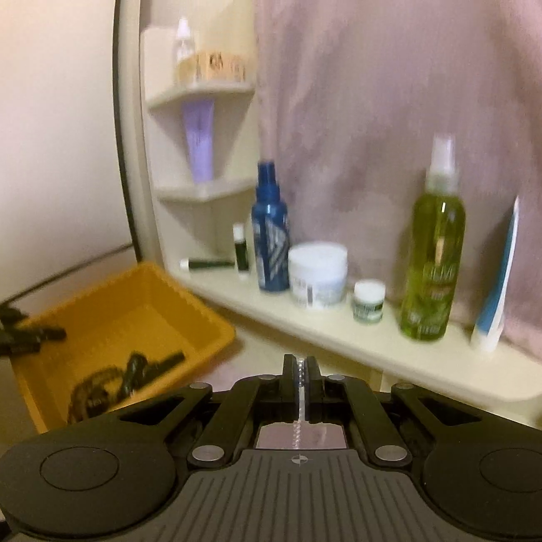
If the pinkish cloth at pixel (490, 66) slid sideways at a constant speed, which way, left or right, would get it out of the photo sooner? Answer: Right.
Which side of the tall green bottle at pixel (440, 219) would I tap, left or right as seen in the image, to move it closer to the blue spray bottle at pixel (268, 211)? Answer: Right.
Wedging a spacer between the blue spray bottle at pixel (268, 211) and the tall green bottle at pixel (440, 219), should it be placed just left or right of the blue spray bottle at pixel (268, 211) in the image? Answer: Right.
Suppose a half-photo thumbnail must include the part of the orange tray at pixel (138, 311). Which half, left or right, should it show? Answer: Left.
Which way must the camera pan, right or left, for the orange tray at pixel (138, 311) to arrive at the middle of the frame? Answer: Left.
